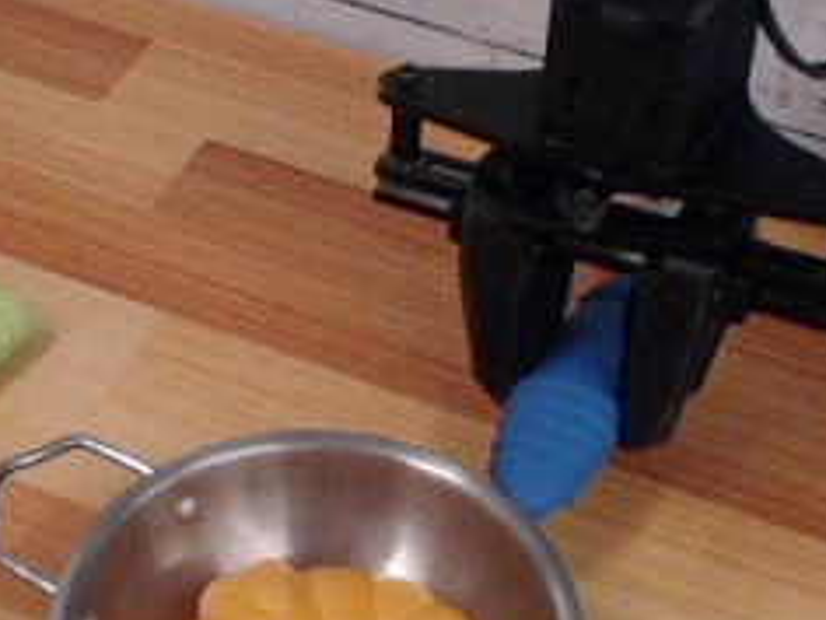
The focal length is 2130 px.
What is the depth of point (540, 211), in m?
0.427
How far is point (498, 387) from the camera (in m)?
0.450
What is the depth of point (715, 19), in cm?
39.1
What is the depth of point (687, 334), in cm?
41.5
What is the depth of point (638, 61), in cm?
39.0
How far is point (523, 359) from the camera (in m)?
0.449
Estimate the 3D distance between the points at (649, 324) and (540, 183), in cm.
3.8
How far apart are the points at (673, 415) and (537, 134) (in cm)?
6.4
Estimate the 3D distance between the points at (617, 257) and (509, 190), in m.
0.025
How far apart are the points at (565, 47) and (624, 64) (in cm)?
1.2
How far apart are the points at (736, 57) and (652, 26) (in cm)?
3.9
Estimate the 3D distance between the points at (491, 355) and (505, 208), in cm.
3.7
